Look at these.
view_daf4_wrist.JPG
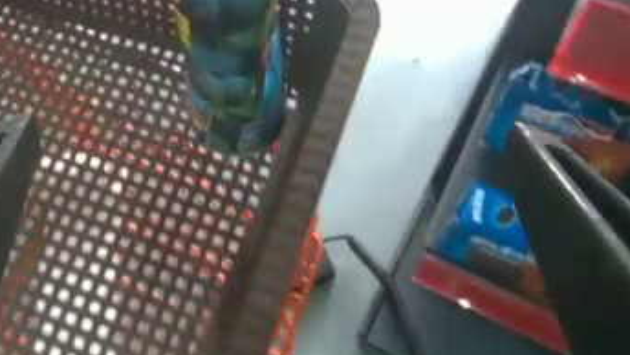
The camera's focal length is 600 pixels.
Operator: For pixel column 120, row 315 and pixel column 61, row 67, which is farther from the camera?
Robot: pixel column 61, row 67
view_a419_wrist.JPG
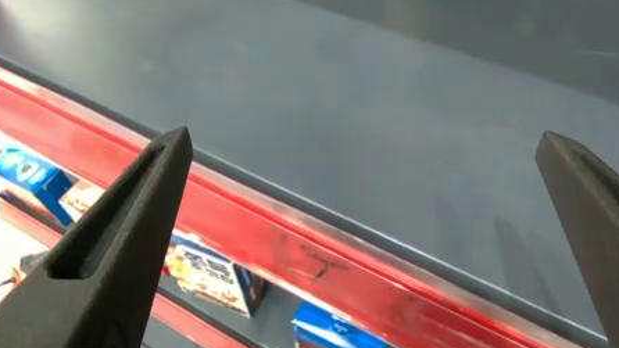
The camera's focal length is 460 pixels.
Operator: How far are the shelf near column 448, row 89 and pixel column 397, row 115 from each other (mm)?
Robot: approx. 42 mm
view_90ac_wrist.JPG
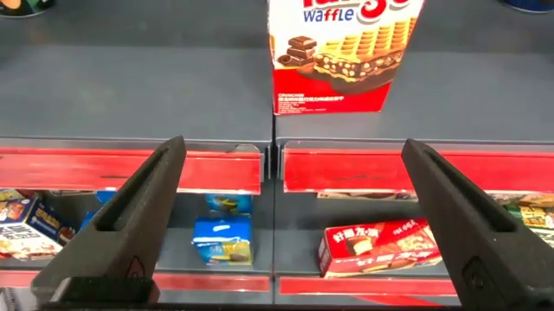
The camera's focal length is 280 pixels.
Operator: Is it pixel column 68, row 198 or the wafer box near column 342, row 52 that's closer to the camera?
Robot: the wafer box near column 342, row 52
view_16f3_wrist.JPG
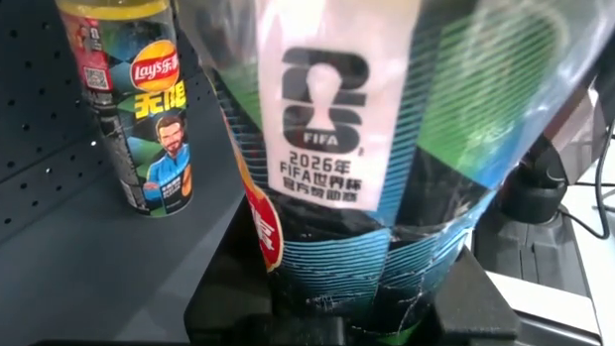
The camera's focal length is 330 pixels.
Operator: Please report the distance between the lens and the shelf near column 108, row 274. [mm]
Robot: approx. 268 mm
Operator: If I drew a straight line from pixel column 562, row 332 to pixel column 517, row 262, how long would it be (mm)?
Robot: approx. 91 mm
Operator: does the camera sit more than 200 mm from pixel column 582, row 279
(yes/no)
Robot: yes
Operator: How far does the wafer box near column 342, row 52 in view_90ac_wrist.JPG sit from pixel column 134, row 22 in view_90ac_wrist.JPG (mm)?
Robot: approx. 280 mm
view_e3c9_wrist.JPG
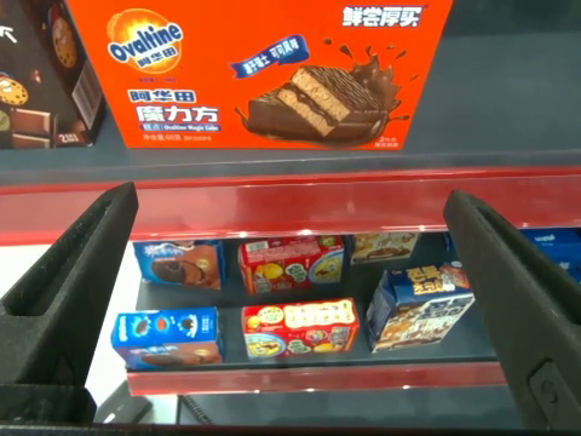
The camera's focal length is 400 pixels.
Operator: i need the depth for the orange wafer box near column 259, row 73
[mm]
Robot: approx. 193 mm
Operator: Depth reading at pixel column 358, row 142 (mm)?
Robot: approx. 227 mm
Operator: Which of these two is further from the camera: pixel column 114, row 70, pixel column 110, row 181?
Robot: pixel column 110, row 181
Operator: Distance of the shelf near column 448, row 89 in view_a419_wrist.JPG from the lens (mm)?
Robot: approx. 279 mm
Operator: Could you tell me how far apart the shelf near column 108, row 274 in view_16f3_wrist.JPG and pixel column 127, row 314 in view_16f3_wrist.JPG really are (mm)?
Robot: approx. 44 mm
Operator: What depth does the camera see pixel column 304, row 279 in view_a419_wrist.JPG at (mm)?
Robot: approx. 215 mm
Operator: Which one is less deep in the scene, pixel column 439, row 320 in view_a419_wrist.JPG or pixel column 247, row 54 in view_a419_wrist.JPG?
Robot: pixel column 439, row 320 in view_a419_wrist.JPG
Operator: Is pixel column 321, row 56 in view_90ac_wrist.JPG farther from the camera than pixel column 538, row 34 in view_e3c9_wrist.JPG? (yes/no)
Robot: no
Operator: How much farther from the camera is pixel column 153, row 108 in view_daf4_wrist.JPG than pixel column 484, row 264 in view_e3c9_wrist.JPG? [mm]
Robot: 317 mm
